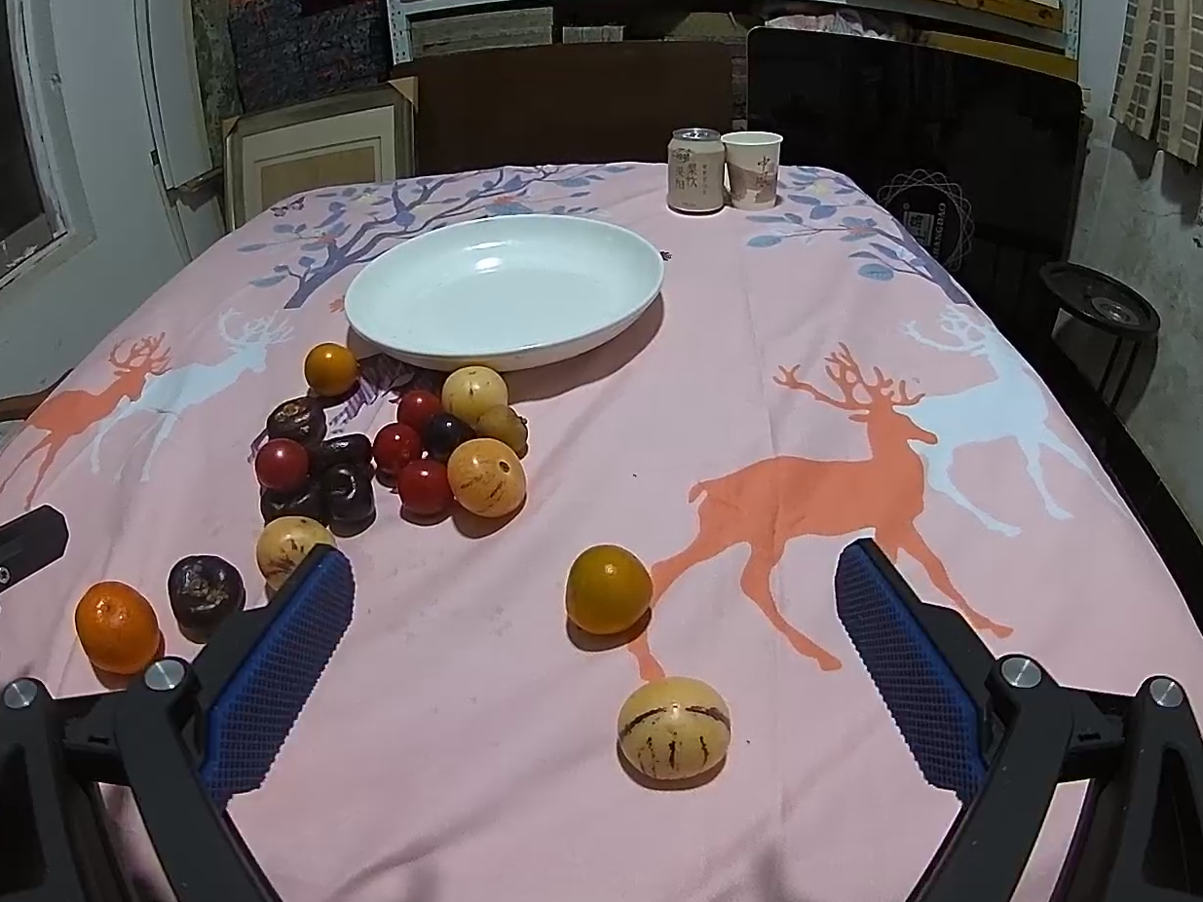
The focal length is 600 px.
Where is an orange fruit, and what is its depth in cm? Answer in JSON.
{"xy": [607, 578], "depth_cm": 23.7}
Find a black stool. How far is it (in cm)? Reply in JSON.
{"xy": [1100, 301], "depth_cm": 109.0}
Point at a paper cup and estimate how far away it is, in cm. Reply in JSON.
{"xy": [748, 152], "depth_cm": 63.0}
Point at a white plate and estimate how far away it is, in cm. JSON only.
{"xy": [505, 292], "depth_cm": 51.1}
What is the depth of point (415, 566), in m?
0.282
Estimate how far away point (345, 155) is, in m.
1.472
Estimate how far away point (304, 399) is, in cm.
37.1
